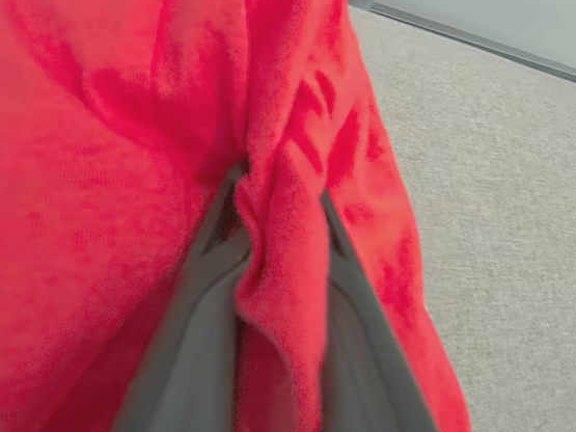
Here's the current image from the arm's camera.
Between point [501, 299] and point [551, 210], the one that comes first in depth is point [501, 299].
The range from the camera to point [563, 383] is 26.9 cm.
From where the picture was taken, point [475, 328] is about 24.2 cm away.
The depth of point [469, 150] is 27.9 cm.
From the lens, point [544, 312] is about 27.4 cm away.
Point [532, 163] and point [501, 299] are 10.0 cm apart.
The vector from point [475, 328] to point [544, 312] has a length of 5.6 cm.
